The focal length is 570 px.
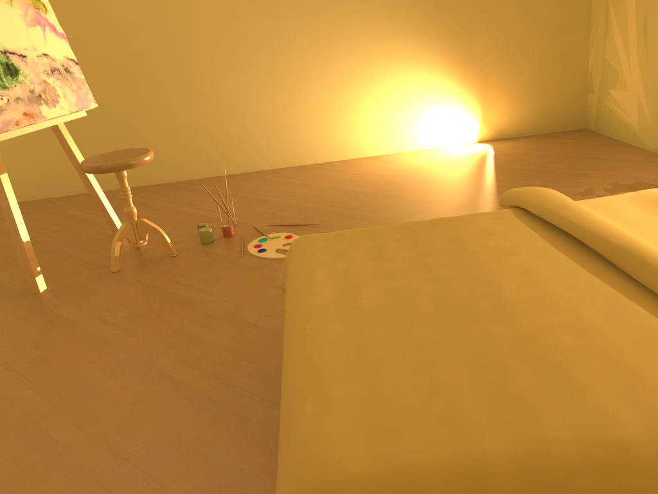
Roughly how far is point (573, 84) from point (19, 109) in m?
3.87

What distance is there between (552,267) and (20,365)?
187 cm

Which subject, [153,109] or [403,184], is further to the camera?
[153,109]

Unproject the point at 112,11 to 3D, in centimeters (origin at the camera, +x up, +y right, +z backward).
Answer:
(169, -156, -409)

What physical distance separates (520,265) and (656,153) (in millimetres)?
2899

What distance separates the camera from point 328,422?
0.94m

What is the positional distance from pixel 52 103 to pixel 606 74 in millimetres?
3723

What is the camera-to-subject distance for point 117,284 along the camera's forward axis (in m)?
2.71

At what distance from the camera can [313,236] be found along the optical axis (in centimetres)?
177

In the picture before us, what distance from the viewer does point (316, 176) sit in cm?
419

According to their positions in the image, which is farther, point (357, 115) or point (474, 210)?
point (357, 115)

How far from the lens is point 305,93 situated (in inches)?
172

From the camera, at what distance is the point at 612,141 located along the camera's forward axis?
4111 mm

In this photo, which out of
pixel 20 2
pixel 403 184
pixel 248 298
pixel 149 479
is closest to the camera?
pixel 149 479

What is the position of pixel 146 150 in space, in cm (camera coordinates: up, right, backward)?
(49, -92, -287)

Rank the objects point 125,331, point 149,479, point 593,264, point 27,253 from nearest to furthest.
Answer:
1. point 593,264
2. point 149,479
3. point 125,331
4. point 27,253

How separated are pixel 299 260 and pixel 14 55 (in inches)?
84.0

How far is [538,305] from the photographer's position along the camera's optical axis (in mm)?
1220

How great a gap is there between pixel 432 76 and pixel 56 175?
120 inches

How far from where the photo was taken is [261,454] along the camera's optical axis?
1510 millimetres

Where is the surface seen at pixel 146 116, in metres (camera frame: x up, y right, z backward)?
(1.00, -1.40, -4.37)

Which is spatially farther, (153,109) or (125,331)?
(153,109)

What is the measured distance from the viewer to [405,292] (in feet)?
4.42
